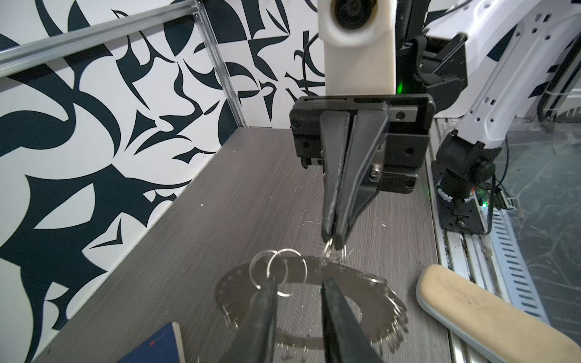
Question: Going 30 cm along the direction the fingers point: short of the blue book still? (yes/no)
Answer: no

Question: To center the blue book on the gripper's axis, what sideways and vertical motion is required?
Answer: 23.0 cm left / 31.9 cm down

